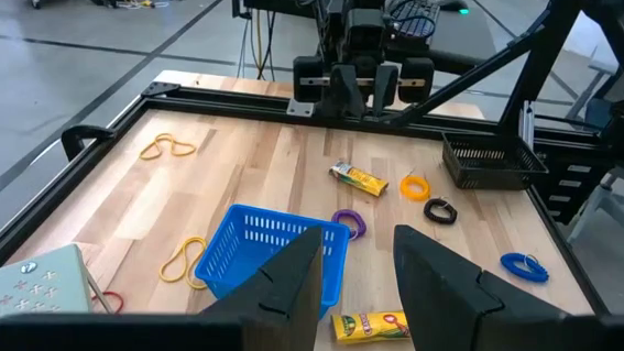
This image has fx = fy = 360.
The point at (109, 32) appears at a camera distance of 338 cm.
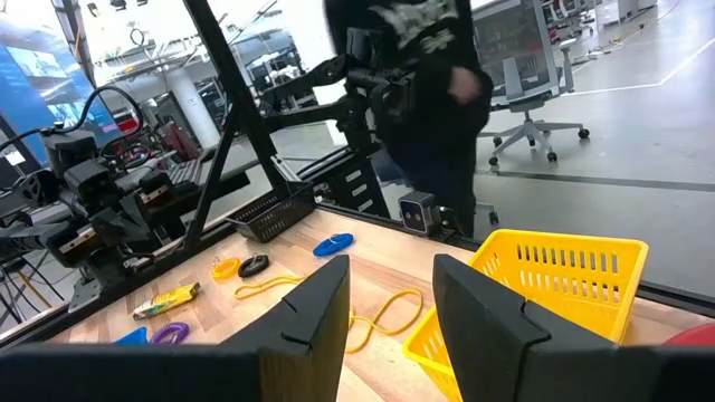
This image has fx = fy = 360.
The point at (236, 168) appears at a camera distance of 108 cm.
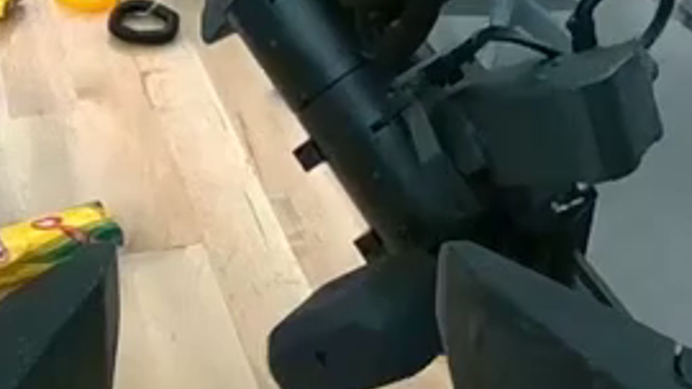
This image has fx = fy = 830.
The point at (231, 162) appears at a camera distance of 49 cm.
